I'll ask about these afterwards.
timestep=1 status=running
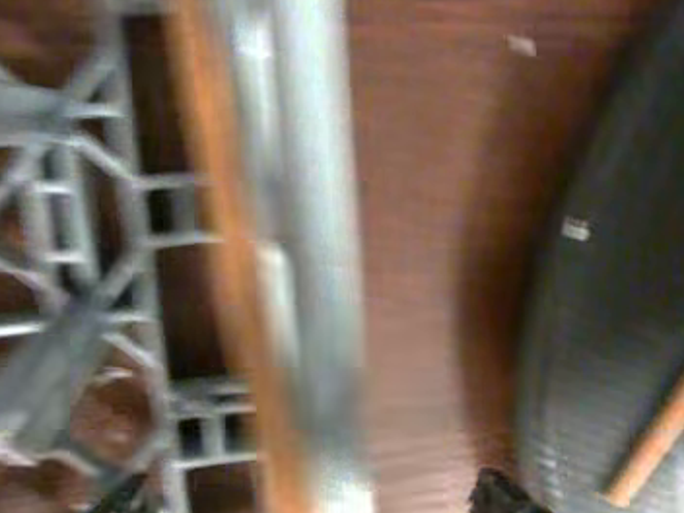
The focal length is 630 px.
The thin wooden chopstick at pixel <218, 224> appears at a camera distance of 7.0 inches.
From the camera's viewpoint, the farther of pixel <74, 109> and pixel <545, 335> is pixel <545, 335>.
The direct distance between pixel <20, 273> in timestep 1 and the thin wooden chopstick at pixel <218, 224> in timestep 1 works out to 2.1 inches.
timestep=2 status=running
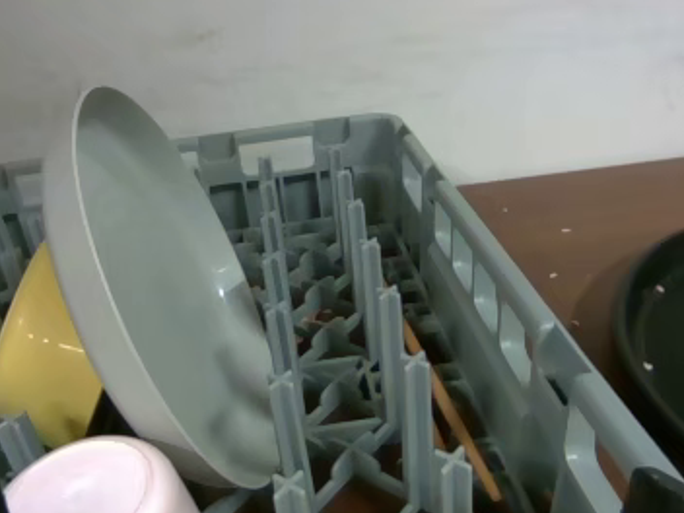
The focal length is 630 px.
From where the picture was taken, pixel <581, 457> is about 9.4 inches away.
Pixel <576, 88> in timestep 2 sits 24.1 inches from the camera.
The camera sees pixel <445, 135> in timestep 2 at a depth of 24.4 inches.
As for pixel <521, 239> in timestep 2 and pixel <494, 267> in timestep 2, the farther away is pixel <521, 239> in timestep 2.
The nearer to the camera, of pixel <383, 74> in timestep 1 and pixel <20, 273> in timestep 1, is pixel <20, 273> in timestep 1.
